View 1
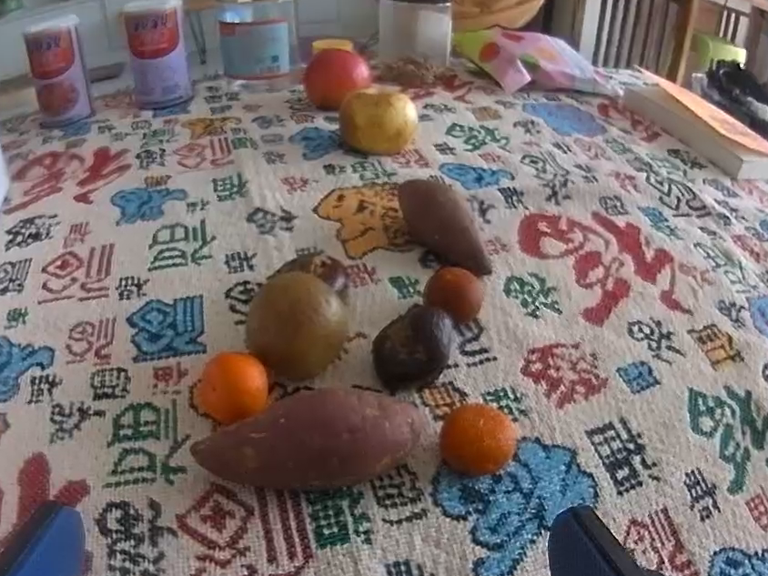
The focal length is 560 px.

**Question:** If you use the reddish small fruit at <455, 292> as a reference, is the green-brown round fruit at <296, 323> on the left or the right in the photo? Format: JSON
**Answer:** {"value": "left"}

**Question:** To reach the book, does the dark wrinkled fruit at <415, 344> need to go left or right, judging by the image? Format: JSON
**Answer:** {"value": "right"}

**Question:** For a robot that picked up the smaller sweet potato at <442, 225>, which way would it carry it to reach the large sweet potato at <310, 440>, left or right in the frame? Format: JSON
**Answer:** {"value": "left"}

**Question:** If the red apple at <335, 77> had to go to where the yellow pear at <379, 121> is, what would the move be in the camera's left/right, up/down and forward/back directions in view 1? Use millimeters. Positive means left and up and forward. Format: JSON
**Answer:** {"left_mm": -32, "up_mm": -77, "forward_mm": -71}

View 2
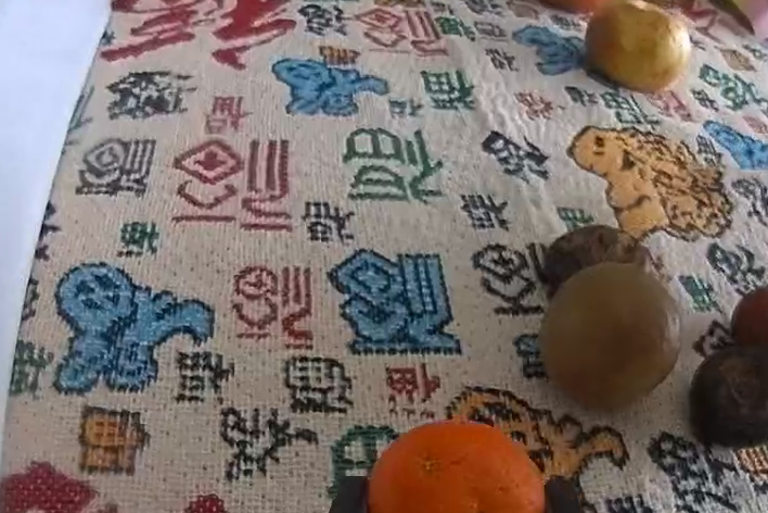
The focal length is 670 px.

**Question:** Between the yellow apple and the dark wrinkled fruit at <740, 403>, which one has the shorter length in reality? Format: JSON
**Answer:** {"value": "dark wrinkled fruit"}

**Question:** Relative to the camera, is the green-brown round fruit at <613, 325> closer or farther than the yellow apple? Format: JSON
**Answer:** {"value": "closer"}

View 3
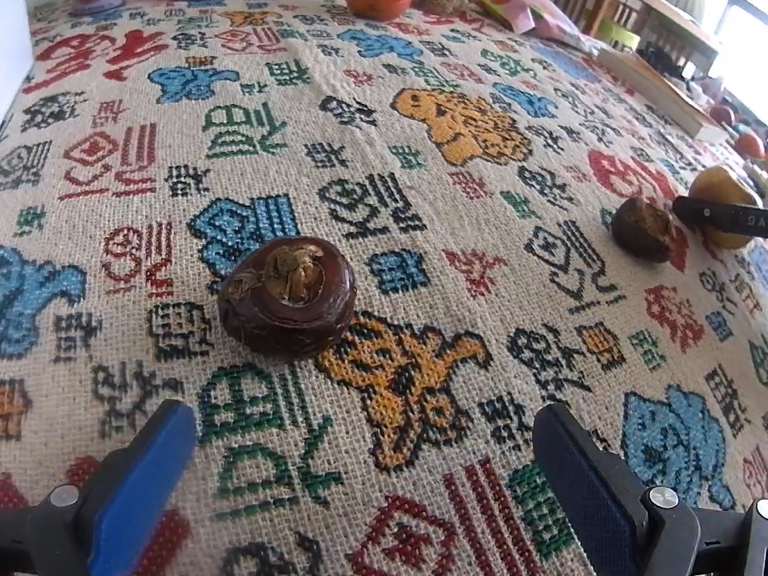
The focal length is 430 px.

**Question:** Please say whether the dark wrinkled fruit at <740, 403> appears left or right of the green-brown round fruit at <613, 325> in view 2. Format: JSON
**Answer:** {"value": "right"}

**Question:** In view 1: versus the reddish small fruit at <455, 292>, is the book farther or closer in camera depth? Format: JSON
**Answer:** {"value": "farther"}

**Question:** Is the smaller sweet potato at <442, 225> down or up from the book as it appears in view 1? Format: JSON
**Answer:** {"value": "down"}

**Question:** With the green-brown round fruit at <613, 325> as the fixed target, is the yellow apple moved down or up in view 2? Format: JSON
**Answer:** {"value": "down"}

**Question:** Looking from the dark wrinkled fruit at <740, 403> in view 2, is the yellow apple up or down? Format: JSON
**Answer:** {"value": "up"}

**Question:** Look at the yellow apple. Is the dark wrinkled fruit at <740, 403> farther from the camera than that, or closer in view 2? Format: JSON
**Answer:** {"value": "closer"}

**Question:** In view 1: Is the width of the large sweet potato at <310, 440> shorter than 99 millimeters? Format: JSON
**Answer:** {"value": true}

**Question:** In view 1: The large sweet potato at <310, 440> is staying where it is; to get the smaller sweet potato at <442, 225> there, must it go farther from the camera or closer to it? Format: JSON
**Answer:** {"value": "closer"}

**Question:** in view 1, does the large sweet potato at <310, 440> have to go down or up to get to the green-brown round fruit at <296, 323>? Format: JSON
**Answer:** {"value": "up"}

